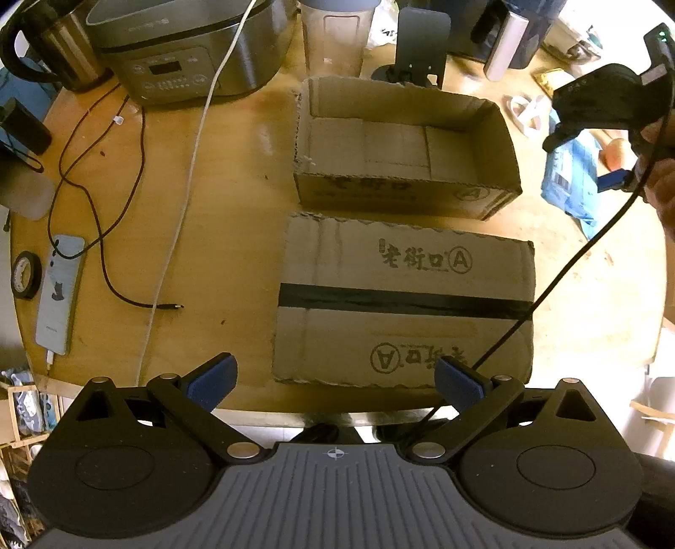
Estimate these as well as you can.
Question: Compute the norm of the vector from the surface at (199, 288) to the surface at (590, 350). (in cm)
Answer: I'd say 51.0 centimetres.

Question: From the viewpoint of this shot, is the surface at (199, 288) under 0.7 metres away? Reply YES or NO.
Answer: YES

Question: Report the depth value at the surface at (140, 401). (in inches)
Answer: The surface at (140, 401) sits about 3.1 inches away.

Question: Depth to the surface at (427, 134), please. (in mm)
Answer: It's roughly 350 millimetres from the lens.

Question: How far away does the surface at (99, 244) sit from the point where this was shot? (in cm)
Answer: Maybe 31.2 centimetres.

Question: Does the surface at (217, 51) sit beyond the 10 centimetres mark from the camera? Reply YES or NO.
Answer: YES

